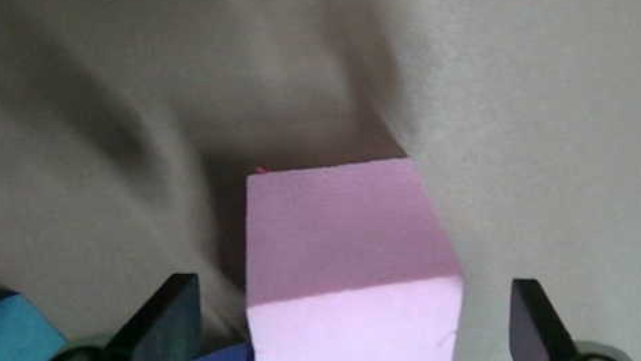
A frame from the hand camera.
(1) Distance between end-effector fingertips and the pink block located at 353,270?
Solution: 32 mm
